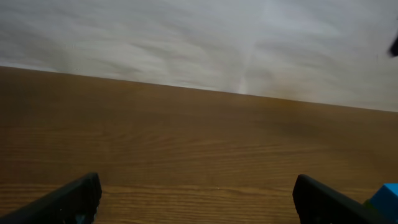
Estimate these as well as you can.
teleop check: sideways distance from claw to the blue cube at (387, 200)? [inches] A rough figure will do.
8 in right.

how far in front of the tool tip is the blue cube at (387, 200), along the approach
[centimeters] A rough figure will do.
9 cm.

